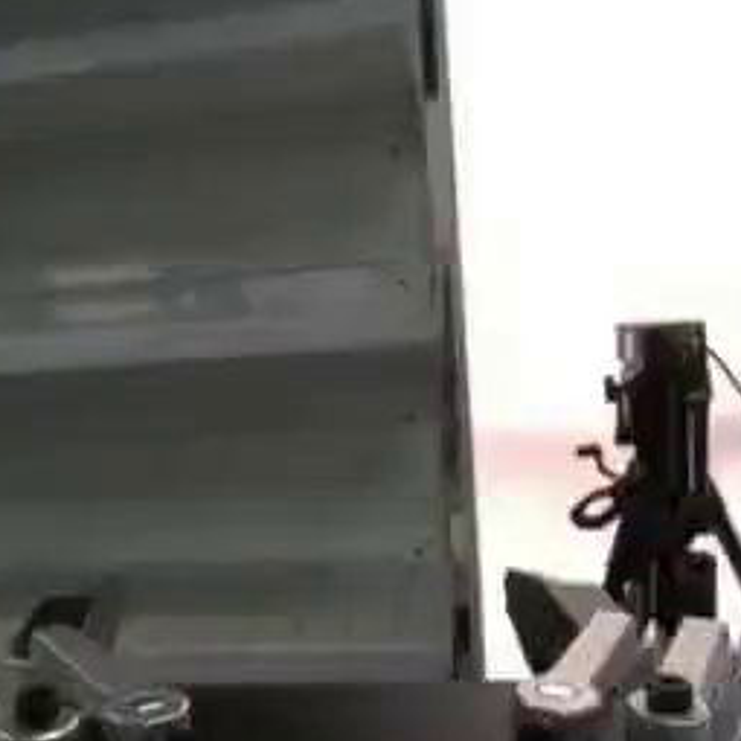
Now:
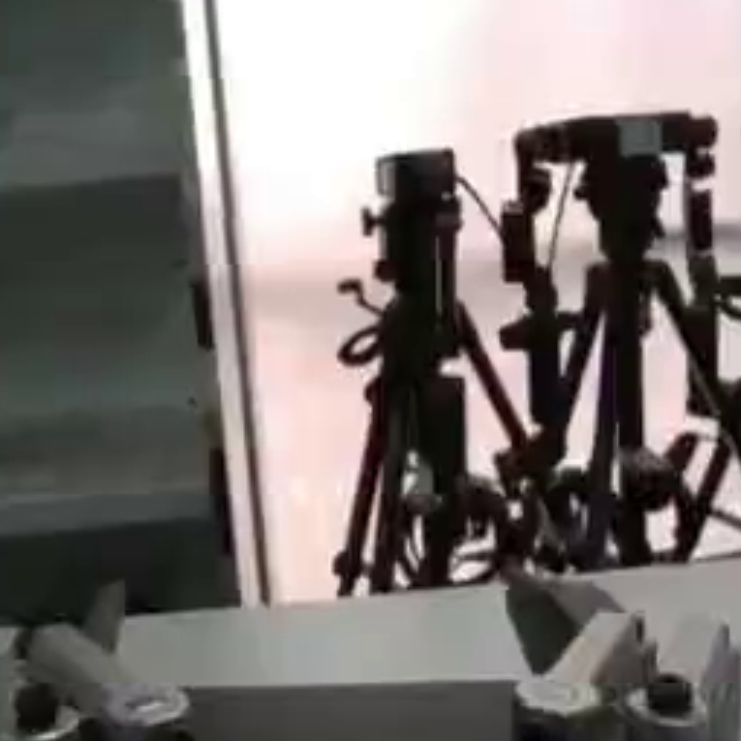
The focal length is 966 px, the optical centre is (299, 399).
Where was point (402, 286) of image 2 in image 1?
[644, 454]
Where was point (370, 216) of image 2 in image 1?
[613, 384]
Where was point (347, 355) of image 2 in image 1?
[579, 518]
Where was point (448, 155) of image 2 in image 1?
[698, 327]
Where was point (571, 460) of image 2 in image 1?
out of view
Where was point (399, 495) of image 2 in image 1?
hidden
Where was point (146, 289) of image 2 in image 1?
[380, 442]
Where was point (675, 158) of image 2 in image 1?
out of view
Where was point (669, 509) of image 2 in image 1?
out of view
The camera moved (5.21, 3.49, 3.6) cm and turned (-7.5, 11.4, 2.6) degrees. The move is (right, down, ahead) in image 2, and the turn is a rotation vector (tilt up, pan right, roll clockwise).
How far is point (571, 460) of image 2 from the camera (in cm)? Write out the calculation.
In image 1: out of view, so can't triangulate
Depth by eye ≈ 124.6 cm
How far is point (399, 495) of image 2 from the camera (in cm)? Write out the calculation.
In image 1: hidden, so can't triangulate
Depth by eye ≈ 113.1 cm
